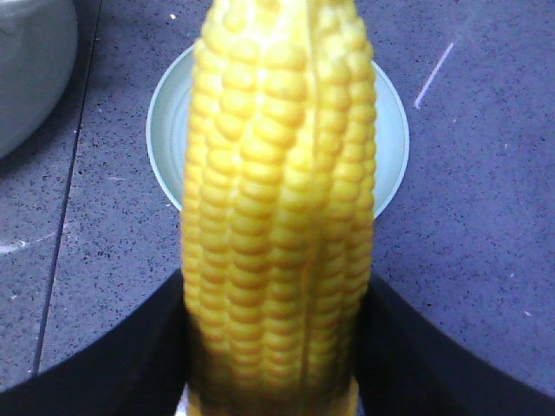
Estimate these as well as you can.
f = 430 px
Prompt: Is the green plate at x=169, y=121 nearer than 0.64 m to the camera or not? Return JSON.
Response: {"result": true}

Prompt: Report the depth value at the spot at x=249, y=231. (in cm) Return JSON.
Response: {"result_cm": 8.4}

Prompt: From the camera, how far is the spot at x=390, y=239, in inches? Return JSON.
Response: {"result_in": 12.8}

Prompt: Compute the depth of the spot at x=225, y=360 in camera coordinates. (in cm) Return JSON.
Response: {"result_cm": 9.5}

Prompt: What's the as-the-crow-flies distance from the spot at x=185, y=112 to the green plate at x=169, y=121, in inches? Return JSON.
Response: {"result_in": 0.6}

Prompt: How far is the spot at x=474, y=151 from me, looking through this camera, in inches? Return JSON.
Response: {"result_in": 14.2}

